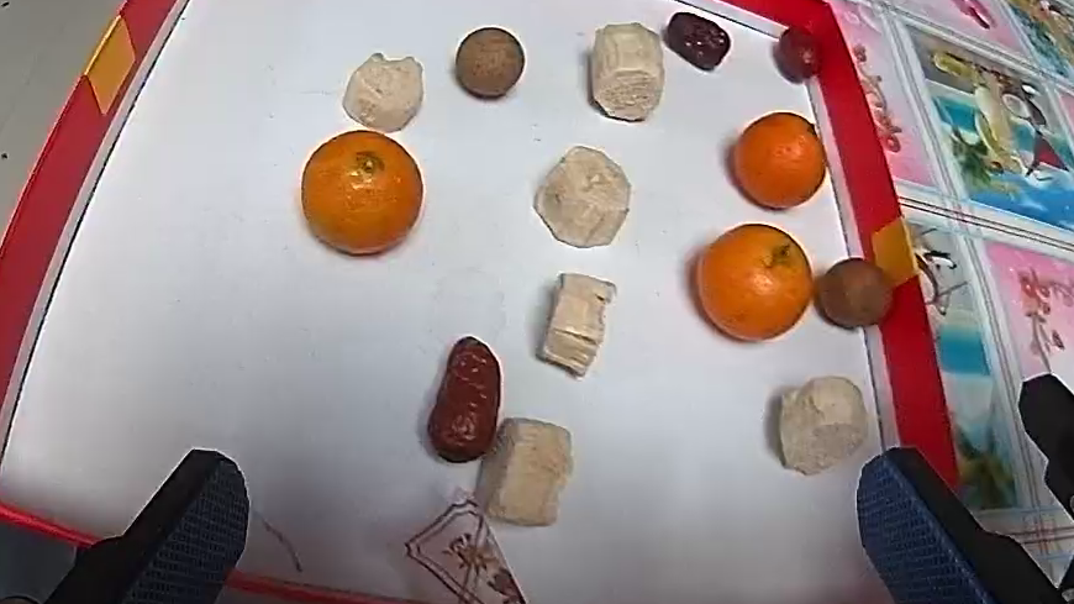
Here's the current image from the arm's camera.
**To put a marker next to the brown round fruit at x=852, y=293 on the side farthest from the brown date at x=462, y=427, should it go on the left or right of the brown round fruit at x=852, y=293 in the photo?**
right

**To make the brown round fruit at x=852, y=293's bounding box enclose the brown date as well, do you extend it on the right or left side?**
left

**If the image were rotated a full 360 degrees, which side would the small orange at x=358, y=182 be on, right or left?**
left

**If you read the image row by row starting at the top edge, which of the brown round fruit at x=852, y=293 or the brown date comes up first?**
the brown round fruit

